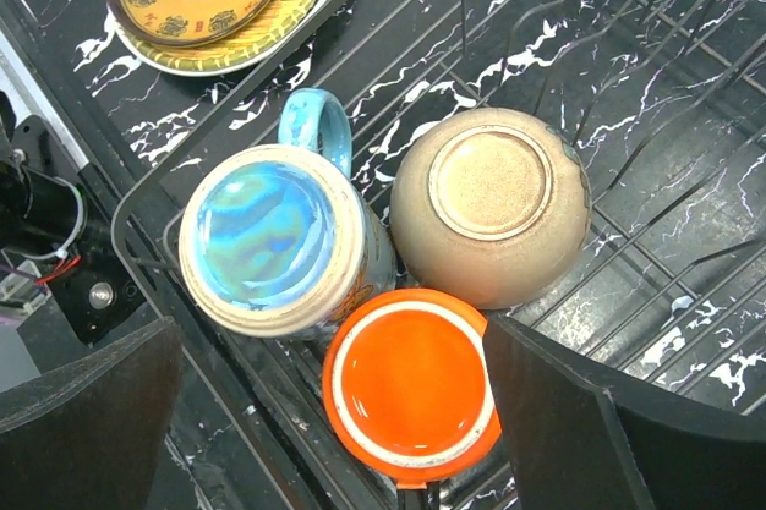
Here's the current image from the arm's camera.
In the image, which direction should the orange mug @ (x=411, y=383) be nudged to increase its distance from the blue patterned mug @ (x=272, y=239), right or left?
Right
Looking from the camera, should the label 'the blue patterned mug @ (x=272, y=239) is on the right of the orange mug @ (x=411, y=383)' be rejected?
Yes
Which is nearer to bumping into the bottom border of the picture: the orange mug @ (x=411, y=383) or the blue patterned mug @ (x=272, y=239)?
The orange mug
